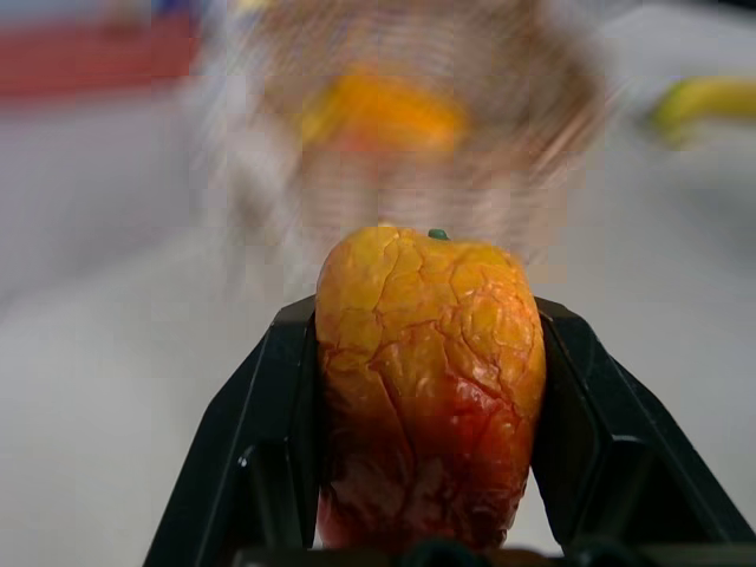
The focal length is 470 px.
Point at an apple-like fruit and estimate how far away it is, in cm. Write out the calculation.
Pixel: (428, 383)
Edge pixels: (324, 388), (543, 388)
Size in the image = 543 - 324 = 219 px
Real size: about 3.4 cm
Depth = focal length * real size / size in the image = 470 * 3.4 / 219 = 7.3 cm
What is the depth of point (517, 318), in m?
0.071
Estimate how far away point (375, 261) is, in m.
0.076
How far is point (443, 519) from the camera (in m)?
0.071
